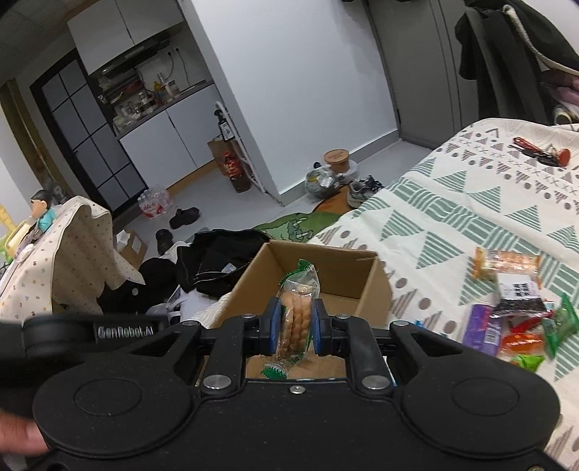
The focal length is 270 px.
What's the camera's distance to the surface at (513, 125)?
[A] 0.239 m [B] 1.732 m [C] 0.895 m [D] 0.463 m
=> [D]
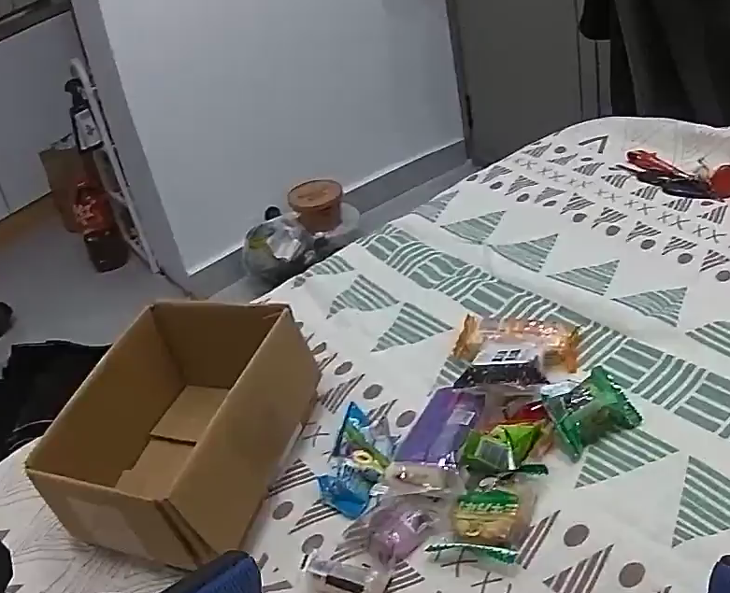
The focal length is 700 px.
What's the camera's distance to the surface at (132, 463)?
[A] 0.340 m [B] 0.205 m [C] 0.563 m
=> [C]
